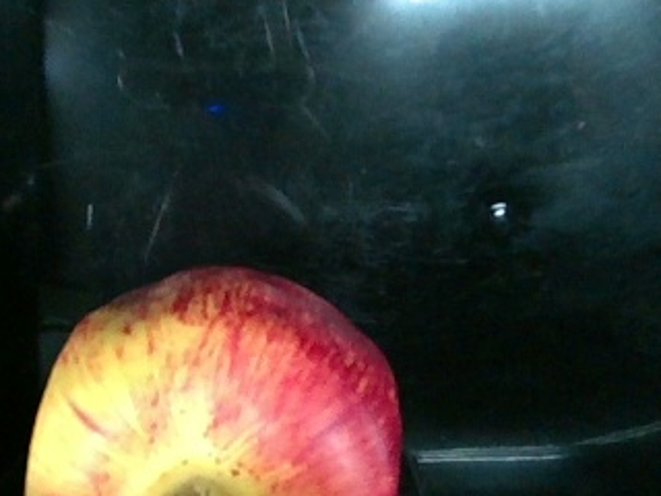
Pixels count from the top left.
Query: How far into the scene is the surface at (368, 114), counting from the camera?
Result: approx. 8.8in
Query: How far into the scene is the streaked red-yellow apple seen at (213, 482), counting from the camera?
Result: approx. 4.9in
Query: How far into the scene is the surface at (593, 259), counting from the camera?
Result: approx. 9.4in
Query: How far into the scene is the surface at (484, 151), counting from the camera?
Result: approx. 9.0in
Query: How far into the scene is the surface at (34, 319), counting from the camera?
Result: approx. 8.9in
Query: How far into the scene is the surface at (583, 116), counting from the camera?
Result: approx. 9.0in
